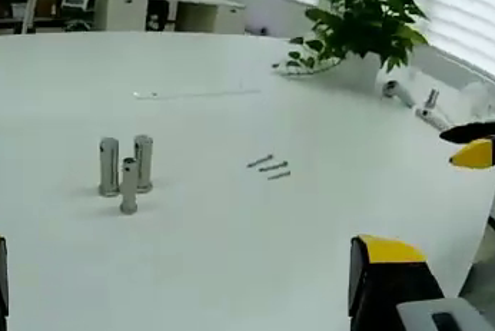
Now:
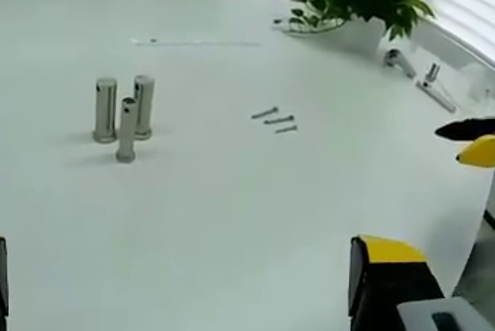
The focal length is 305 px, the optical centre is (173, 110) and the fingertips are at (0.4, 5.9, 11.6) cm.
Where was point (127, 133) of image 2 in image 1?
[129, 188]
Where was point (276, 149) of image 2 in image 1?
[272, 195]
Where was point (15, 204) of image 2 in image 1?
[23, 251]
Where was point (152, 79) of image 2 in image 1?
[150, 139]
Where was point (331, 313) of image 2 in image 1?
out of view
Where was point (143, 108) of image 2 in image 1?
[143, 165]
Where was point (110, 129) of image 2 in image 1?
[114, 185]
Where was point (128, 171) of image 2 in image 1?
[131, 222]
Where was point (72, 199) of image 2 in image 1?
[78, 249]
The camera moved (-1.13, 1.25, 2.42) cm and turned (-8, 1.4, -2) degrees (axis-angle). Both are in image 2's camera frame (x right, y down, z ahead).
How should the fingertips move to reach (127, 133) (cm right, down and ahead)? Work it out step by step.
In image 1: (129, 188)
Lens distortion: small
Without the rotation = (129, 188) rotated by (8, -1.4, 2) degrees = (121, 142)
Shift in y = 142 - 133 = 9 px, too small to triangulate
Estimated depth: about 26.7 cm
Right of the camera = (x - centre x) * depth / focal length = (127 - 173) * 26.7 / 305 = -4.0 cm
Down from the camera = (y - centre y) * depth / focal length = (133 - 110) * 26.7 / 305 = 2.0 cm
From the fingertips = (right, down, depth) - fingertips = (-4.0, 2.0, 26.7) - (0.4, 5.9, 11.6) = (-4.4, -3.9, 15.1) cm
Between the fingers? no
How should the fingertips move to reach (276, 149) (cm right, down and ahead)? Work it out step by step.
In image 1: (272, 195)
Lens distortion: small
Without the rotation = (272, 195) rotated by (8, -1.4, 2) degrees = (259, 153)
Shift in x = 259 - 276 = -17 px
Pixels from centre = 259 - 173 = 86 px
Depth = (focal length * move right - pixels from centre * move ahead) / shift = (305 * (-1.13) - 86 * 2.42) / (-17) = (-344.65 - 208.12) / (-17) = -552.77 / (-17) = 32.5 cm
Right of the camera: about 11.5 cm
Down from the camera: about 4.4 cm
From the fingertips = (right, down, depth) - fingertips = (11.5, 4.4, 32.5) - (0.4, 5.9, 11.6) = (11.1, -1.5, 20.9) cm
Between the fingers? no
